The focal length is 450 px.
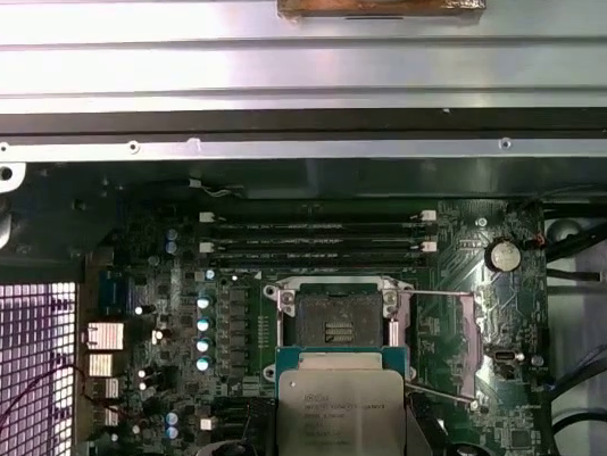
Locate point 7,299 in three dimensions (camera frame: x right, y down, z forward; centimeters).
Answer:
(-14.2, 3.5, 21.7)

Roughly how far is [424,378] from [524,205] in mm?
136

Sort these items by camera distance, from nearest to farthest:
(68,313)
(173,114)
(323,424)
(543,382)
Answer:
(323,424), (173,114), (68,313), (543,382)

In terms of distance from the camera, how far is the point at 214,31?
0.351 metres

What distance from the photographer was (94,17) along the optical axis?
1.162 feet

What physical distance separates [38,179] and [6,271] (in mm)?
61

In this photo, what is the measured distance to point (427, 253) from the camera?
11.57 inches

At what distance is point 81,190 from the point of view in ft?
0.756

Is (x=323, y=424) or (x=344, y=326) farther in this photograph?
(x=344, y=326)

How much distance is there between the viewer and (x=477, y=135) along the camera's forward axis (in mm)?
164

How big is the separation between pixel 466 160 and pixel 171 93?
244 mm

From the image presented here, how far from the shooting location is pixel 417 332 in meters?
0.303

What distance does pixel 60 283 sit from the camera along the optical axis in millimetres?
265

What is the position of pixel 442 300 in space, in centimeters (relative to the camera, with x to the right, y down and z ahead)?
(9.5, 5.0, 30.5)

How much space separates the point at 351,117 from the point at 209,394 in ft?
0.731

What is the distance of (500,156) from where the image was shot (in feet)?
0.538

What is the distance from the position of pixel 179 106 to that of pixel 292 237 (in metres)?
0.135

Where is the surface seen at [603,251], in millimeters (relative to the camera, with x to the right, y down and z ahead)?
(218, 17, 320)

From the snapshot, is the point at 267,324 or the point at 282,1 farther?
the point at 282,1

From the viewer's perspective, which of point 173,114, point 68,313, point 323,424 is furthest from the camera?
point 68,313

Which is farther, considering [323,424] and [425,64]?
[425,64]

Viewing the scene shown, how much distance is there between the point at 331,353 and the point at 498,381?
0.197 meters

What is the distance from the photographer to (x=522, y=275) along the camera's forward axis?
11.98 inches
